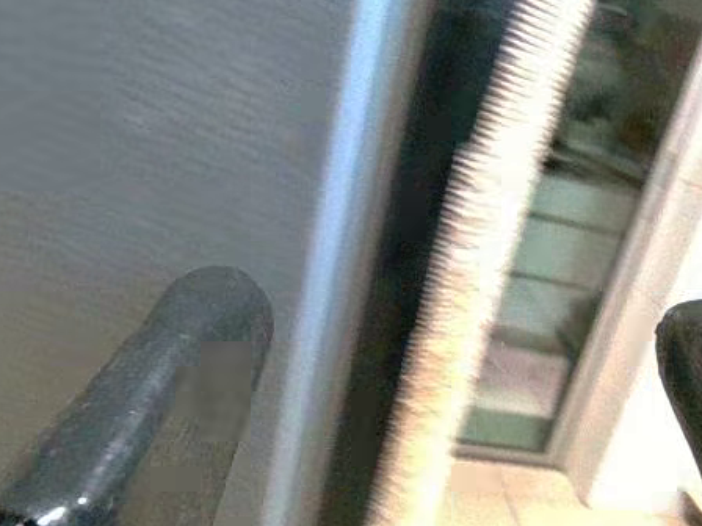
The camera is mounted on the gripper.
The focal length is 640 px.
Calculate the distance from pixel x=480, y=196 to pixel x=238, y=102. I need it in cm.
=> 5.1
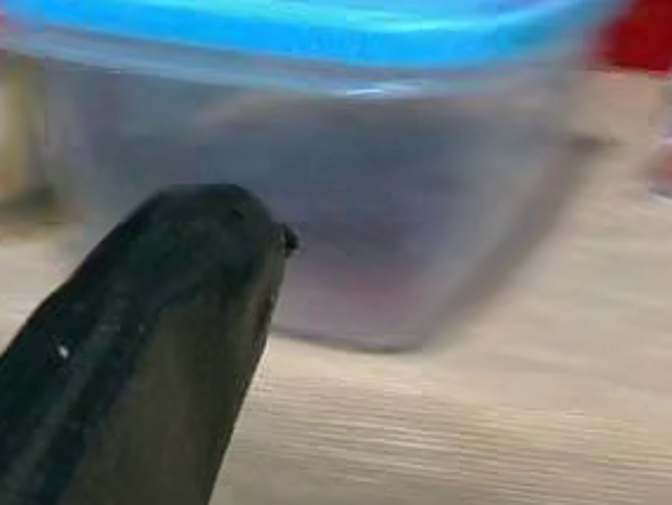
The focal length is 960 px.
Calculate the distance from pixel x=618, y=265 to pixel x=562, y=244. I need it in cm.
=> 2.0
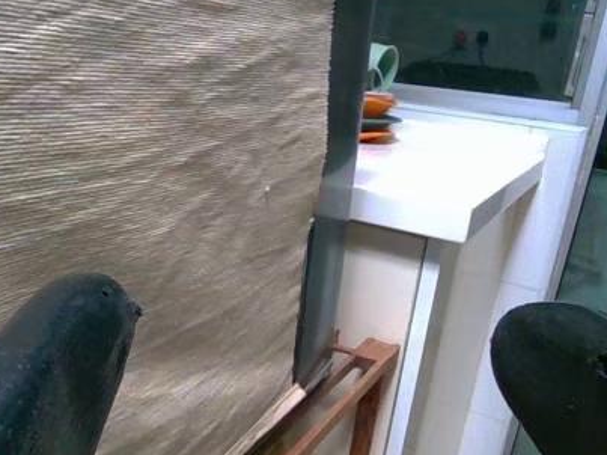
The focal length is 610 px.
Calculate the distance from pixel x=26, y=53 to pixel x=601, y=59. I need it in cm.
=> 93.2
